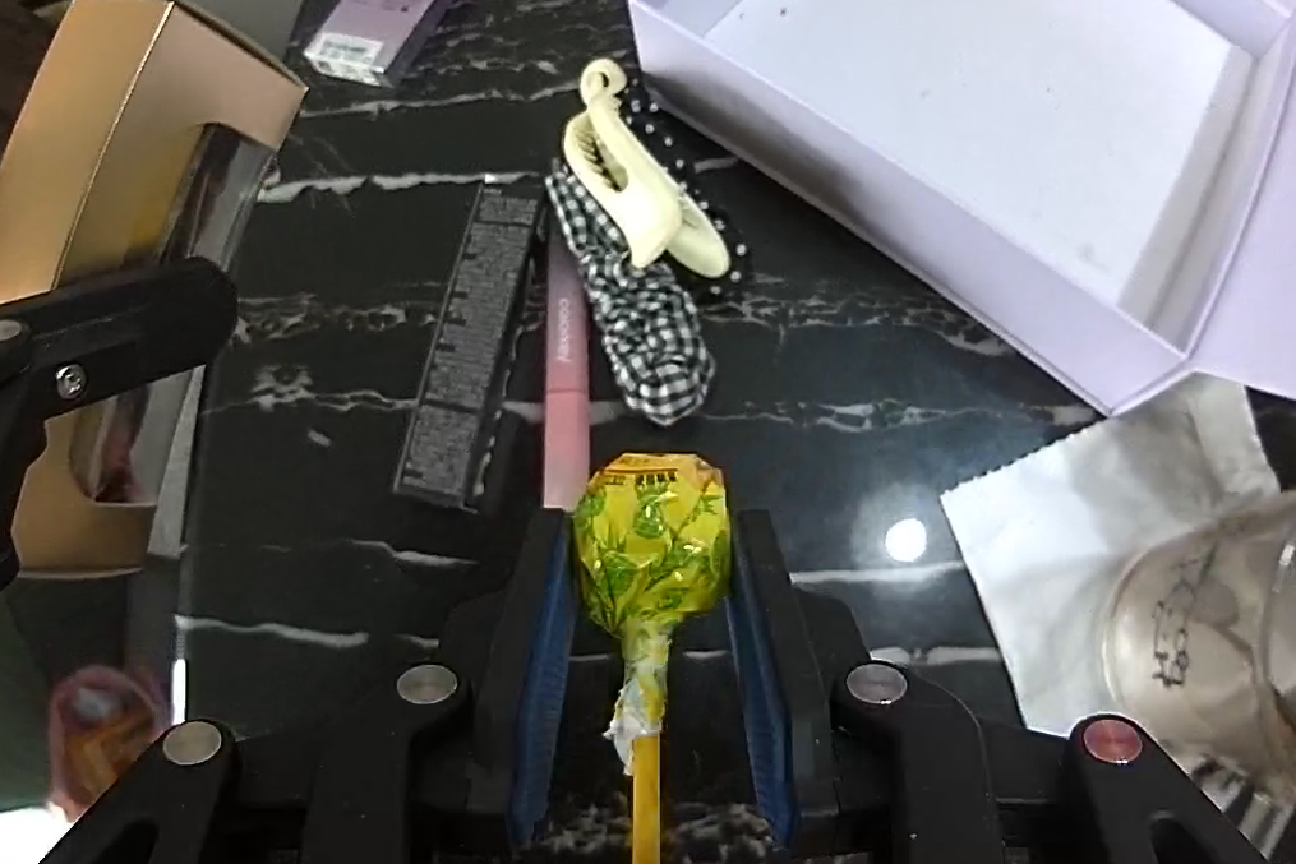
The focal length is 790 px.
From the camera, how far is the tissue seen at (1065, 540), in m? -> Somewhere near 0.229 m.
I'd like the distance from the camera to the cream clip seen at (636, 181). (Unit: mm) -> I'd say 245 mm.
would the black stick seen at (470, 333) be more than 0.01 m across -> yep
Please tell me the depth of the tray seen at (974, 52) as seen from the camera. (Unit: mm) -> Roughly 297 mm.
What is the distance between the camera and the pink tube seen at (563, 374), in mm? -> 257 mm.
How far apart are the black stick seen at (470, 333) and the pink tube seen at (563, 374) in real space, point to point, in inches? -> The distance is about 1.4 in.
